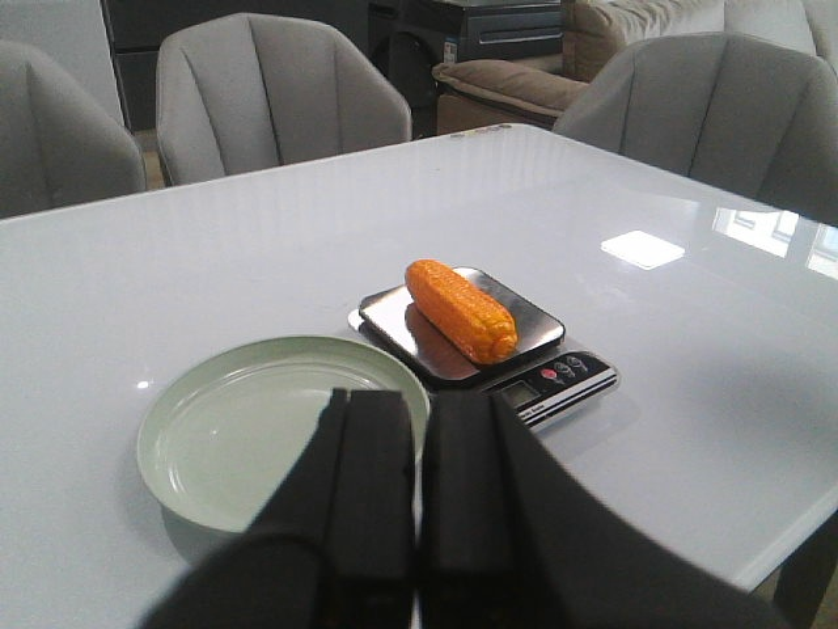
Is the width of the corn greater than 25mm? Yes or no?
Answer:
yes
Does the corn appear to the left or to the right of the plate at (225, 433) in the frame?
Answer:
right
What is the camera-frame offset (left/right, up/down, forward/back) of the plate at (225, 433) relative to the scale at (551, 376)?
Answer:
left by 240mm; down by 33mm; back by 45mm
Which vertical direction in the image is the corn from the plate at (225, 433)? Answer up or down.
Answer:
up
